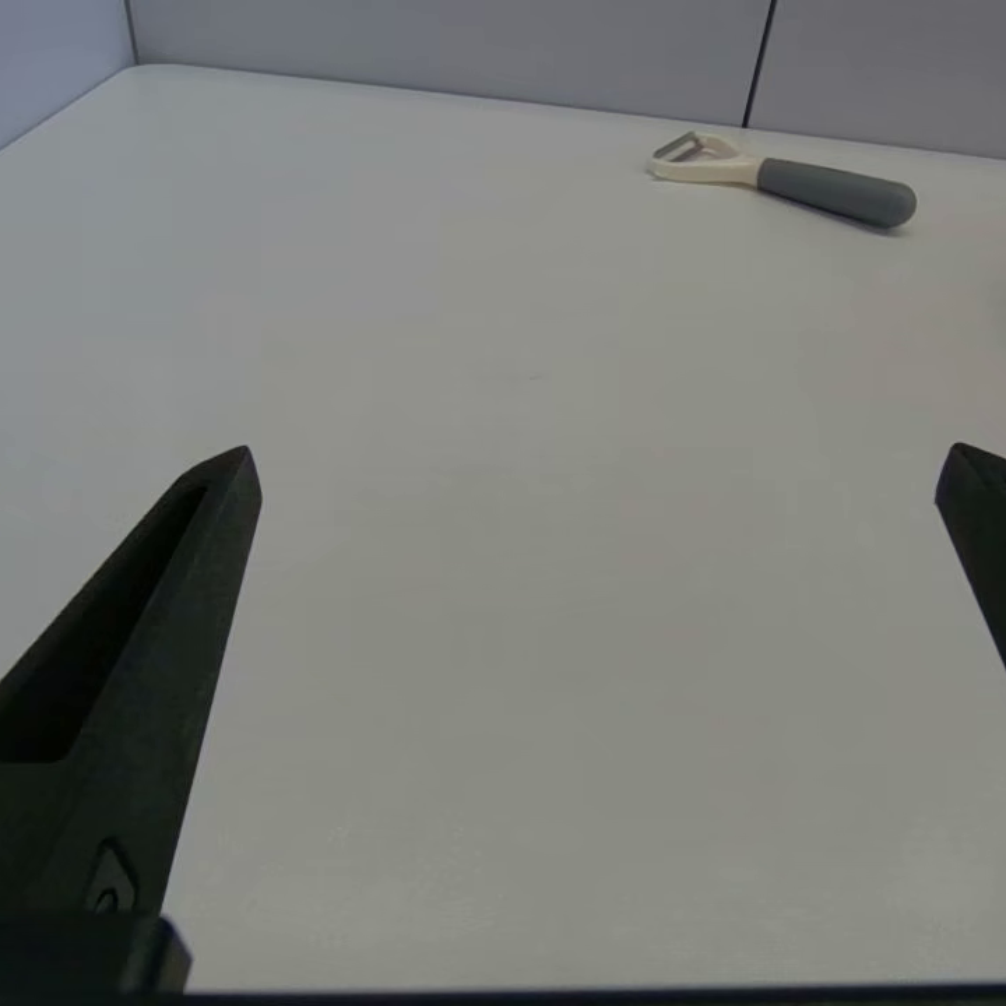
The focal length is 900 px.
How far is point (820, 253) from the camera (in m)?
0.451
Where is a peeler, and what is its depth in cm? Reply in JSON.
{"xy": [700, 158], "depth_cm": 52.9}
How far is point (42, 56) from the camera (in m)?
0.488
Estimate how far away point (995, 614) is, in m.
0.107
